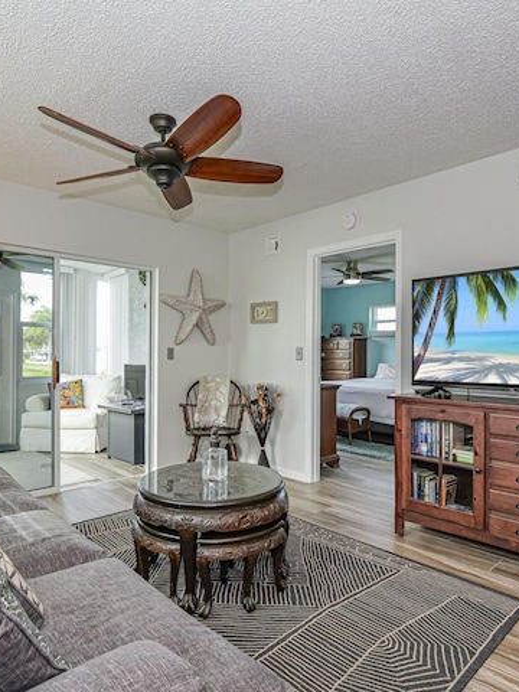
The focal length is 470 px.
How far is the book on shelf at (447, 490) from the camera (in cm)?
298.4
